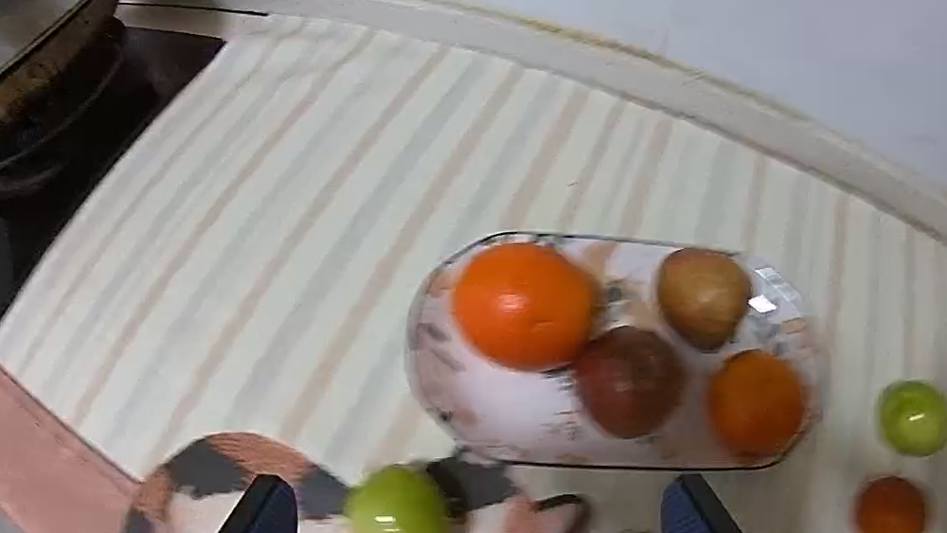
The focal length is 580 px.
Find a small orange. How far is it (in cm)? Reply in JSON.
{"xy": [521, 302], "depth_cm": 30.9}
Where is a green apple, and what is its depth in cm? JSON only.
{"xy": [401, 520], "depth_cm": 28.6}
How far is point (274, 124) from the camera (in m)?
0.476
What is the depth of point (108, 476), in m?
0.335
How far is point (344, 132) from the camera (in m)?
0.471
